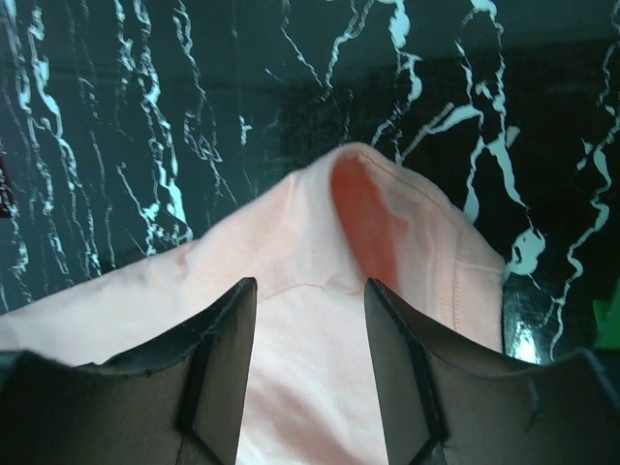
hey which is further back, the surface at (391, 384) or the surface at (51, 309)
My answer is the surface at (51, 309).
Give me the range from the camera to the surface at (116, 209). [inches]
12.3 in, roughly.
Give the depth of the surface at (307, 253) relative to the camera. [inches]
It's about 7.9 in away.
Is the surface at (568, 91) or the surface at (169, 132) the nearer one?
The surface at (568, 91).
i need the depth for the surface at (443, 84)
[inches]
Its depth is about 6.3 in.
